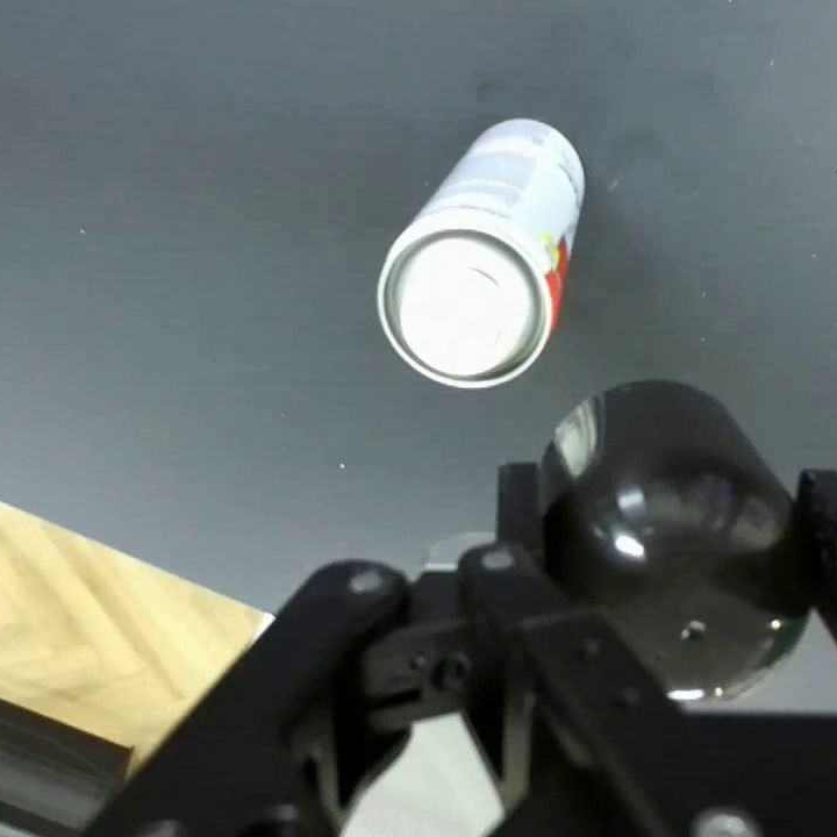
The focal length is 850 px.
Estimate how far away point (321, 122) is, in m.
0.37
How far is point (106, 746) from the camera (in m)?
1.81
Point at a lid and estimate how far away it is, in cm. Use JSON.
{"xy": [459, 300], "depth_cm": 24.3}
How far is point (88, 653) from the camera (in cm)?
168.6
